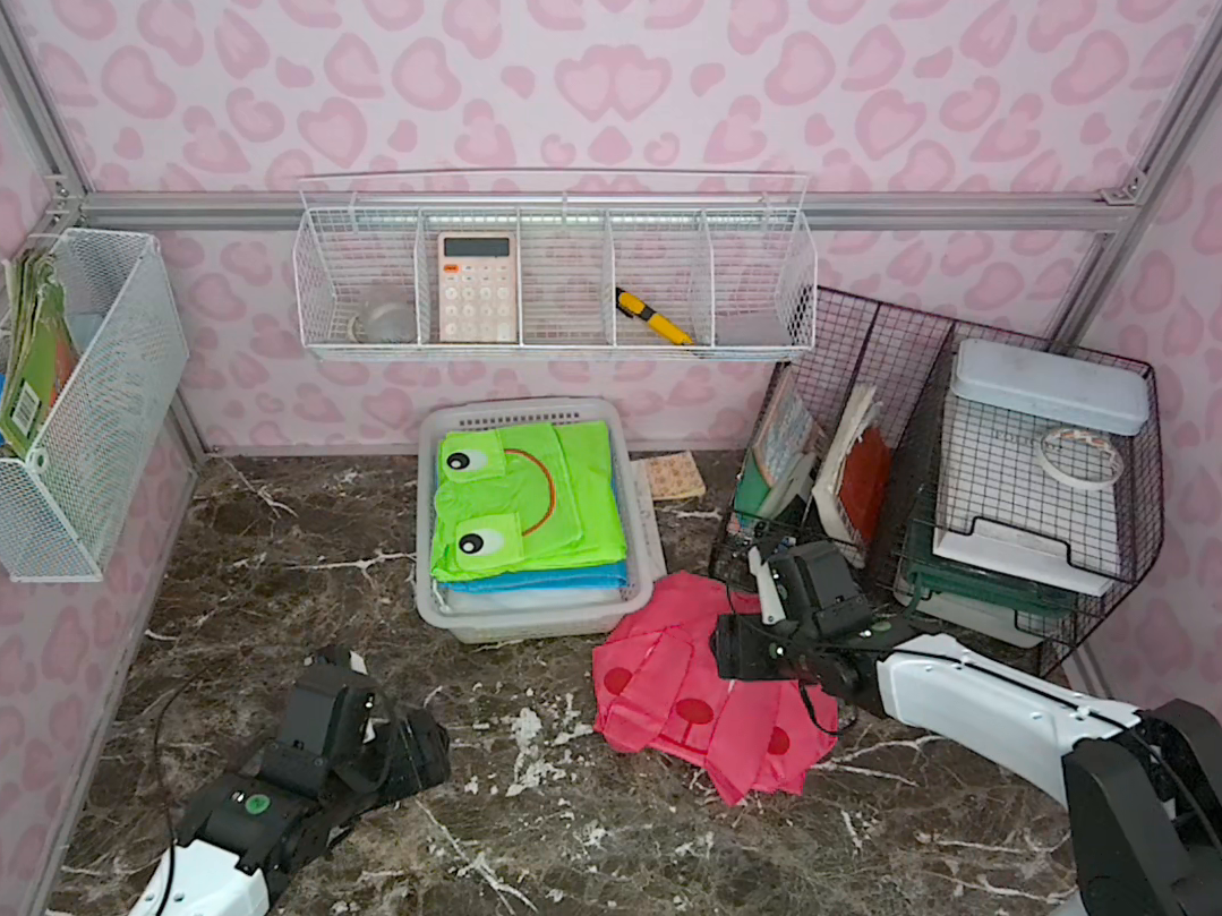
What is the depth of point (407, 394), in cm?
121.0
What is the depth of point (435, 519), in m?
1.018
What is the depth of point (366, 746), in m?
0.730
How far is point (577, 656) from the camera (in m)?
1.017
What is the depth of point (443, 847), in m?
0.873
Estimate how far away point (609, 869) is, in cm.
85.4
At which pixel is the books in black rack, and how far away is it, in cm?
(852, 491), 107.6 cm
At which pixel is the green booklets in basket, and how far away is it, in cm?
(44, 344), 74.3 cm
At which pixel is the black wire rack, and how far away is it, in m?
(1017, 478), 0.914 m
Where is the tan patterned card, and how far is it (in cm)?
(671, 477), 119.1 cm
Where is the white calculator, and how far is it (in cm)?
(477, 296), 95.9 cm
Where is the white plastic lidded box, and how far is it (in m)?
(1018, 482), 0.907 m
